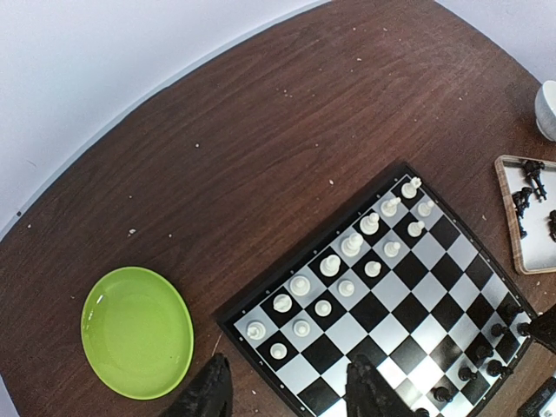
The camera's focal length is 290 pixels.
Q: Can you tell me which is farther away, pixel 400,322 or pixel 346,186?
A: pixel 346,186
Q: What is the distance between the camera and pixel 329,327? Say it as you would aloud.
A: twenty-seven centimetres
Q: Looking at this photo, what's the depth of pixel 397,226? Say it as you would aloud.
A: thirty centimetres
